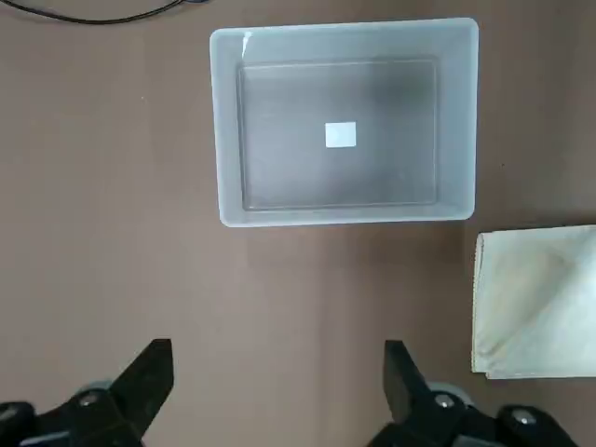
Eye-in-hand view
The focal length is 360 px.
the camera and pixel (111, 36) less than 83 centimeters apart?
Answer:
yes
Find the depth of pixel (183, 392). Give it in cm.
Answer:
Maybe 60.5 centimeters.
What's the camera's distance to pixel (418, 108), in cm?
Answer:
It's roughly 54.0 centimeters from the lens.
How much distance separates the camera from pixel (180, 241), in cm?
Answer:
Around 57.4 centimeters.
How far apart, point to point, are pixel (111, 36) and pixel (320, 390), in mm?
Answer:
The distance is about 645 millimeters.
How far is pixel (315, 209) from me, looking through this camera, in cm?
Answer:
Roughly 56.0 centimeters.
